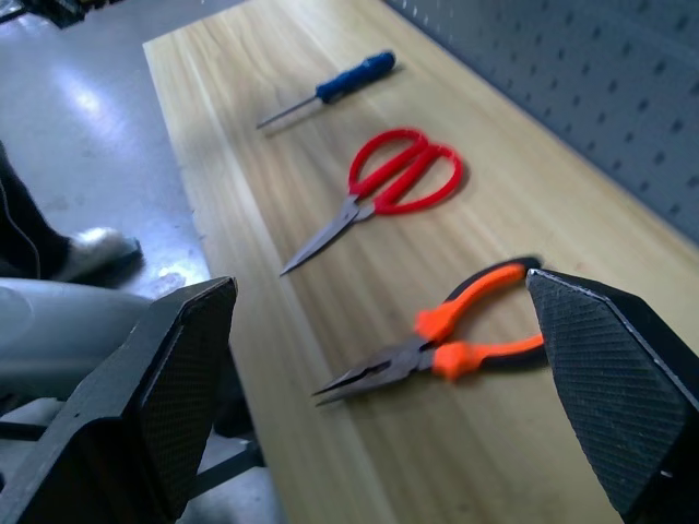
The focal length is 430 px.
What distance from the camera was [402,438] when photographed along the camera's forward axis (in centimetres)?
23.4

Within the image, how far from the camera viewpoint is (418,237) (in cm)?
30.8

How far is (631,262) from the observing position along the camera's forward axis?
0.869ft

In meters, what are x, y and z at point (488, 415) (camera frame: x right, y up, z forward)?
(0.078, -0.083, 0.232)

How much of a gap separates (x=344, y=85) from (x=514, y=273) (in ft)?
0.850

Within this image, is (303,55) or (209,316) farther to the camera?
(303,55)

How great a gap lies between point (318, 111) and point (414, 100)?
92 millimetres

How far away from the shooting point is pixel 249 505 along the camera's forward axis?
0.872m

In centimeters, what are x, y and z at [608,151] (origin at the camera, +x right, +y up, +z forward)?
(19.5, 8.2, 31.5)

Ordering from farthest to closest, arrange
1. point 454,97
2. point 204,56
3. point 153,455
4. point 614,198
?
point 204,56 → point 454,97 → point 614,198 → point 153,455

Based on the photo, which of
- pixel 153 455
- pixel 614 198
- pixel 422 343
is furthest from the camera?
pixel 614 198

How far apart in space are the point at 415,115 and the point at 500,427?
0.885 feet

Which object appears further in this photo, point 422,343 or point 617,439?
point 422,343

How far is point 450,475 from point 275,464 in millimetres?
96

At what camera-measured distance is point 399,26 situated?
1.572 feet

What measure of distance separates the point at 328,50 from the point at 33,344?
1.309 ft

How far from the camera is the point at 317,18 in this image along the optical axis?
0.532 meters

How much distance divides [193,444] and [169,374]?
1.6 centimetres

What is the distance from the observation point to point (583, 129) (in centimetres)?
33.1

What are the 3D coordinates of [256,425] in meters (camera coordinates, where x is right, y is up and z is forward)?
(-0.053, -0.098, 0.256)

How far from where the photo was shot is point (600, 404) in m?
0.076

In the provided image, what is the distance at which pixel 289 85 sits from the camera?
0.449 meters
